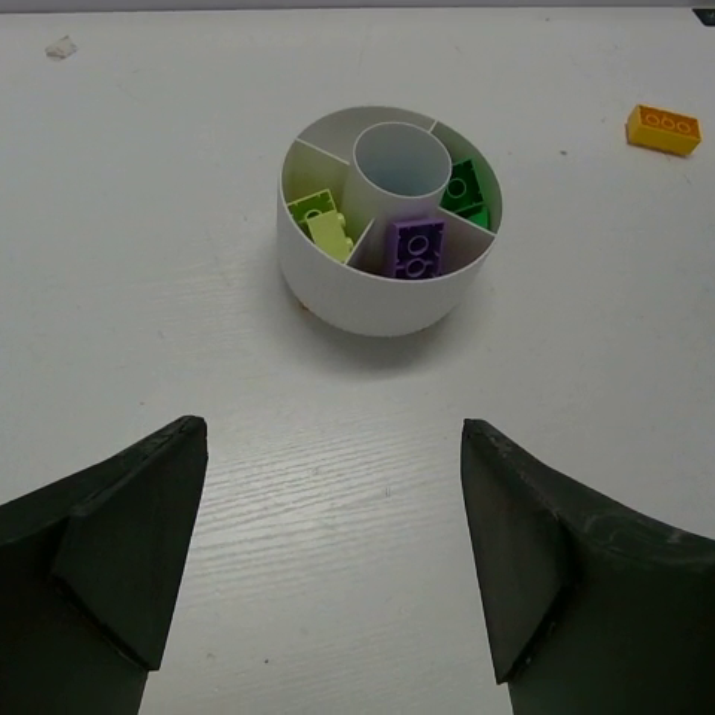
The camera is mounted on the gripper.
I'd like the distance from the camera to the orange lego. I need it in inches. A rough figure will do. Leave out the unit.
22
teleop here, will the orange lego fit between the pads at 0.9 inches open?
no
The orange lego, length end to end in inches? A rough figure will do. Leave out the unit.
3
